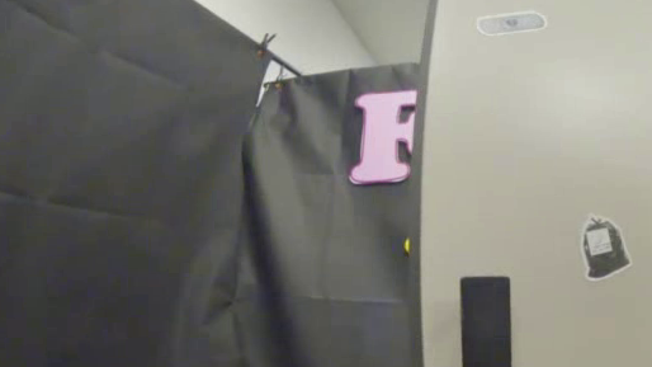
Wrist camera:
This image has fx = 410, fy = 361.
farther item, point (211,273) vs point (234,159):
point (234,159)
range to point (373,281):
1.0m
point (202,334) z-depth:
1.0m
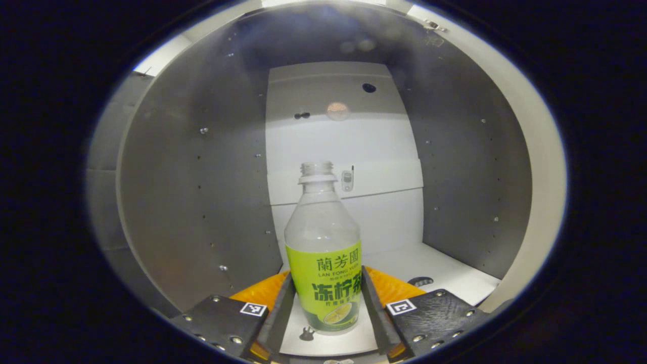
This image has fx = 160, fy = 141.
farther item, point (222,108) vs point (285,123):
point (285,123)
range to point (291,145):
0.4m
point (279,67) z-depth:
0.4m
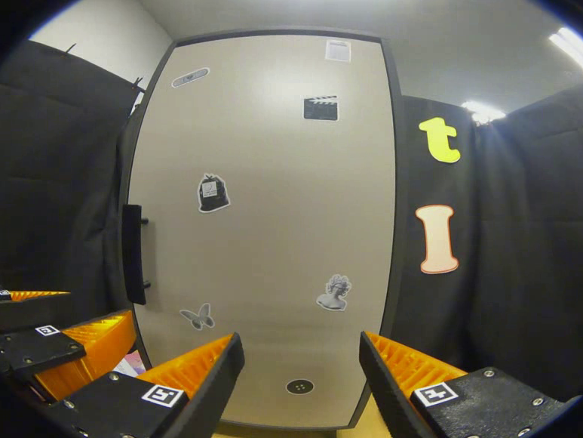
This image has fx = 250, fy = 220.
range to point (204,140):
0.3m
point (231,145) z-depth:
0.3m
